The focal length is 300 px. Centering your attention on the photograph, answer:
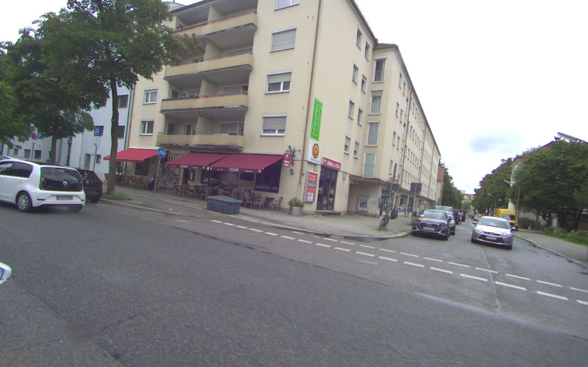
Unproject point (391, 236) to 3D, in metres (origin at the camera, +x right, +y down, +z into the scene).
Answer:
(4.54, 2.06, 14.31)

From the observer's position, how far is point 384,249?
10273mm

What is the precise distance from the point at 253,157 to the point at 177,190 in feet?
20.9

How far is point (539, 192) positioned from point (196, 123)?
41.0 metres

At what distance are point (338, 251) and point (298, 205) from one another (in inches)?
352

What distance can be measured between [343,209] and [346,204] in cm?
62

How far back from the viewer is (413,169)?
41074 mm

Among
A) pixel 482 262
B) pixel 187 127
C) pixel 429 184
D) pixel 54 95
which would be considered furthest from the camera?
pixel 429 184

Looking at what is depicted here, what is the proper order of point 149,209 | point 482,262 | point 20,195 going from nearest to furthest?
point 20,195, point 482,262, point 149,209

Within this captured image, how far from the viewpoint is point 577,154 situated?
3631cm

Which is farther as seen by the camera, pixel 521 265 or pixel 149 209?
pixel 149 209

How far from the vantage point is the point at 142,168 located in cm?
2704

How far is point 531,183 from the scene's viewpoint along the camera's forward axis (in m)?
38.6

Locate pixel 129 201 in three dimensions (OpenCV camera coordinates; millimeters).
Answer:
(-8108, 475, 14801)

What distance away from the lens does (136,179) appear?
24.5 m

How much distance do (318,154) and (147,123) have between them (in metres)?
17.2

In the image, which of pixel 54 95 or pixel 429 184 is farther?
pixel 429 184

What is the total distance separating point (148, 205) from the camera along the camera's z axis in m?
14.5

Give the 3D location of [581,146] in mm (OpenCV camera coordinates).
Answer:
(34314, -5214, 36246)

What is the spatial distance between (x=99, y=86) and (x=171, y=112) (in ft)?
31.3

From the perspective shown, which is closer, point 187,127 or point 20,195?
point 20,195

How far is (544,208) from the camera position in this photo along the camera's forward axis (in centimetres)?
3846

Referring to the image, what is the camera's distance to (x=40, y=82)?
1694 centimetres
